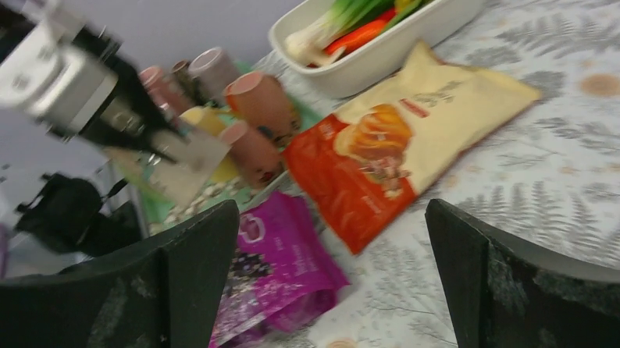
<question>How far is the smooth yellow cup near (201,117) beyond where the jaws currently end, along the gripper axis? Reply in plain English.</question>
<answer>The smooth yellow cup near (201,117) is 275 millimetres ahead.</answer>
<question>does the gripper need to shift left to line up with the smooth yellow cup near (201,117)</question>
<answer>Yes</answer>
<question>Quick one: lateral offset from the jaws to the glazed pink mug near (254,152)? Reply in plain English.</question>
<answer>For the glazed pink mug near (254,152): 106 millimetres to the left.</answer>
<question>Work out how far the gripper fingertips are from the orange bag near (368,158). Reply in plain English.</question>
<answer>The fingertips are 270 millimetres from the orange bag near (368,158).</answer>
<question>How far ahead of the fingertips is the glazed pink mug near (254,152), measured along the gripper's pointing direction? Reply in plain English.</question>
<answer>About 218 millimetres along the axis.</answer>
